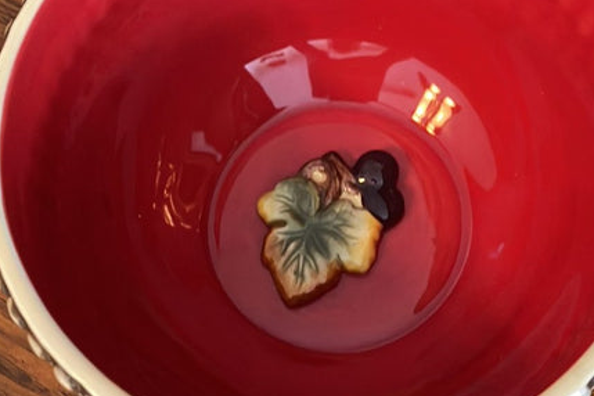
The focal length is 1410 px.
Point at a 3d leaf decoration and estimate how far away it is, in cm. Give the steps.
Position in the image: (315, 238)
Opposite edges: (262, 197), (364, 272)
Apparent size = sqrt((364 - 262)^2 + (272 - 197)^2) = 127 px
Actual size ≈ 3.0 cm
Distance from the camera = focal length * actual size / apparent size = 1410 * 3.0 / 127 = 33.3 cm
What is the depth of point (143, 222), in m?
0.33
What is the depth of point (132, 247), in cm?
32.5
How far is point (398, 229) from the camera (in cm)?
34.4
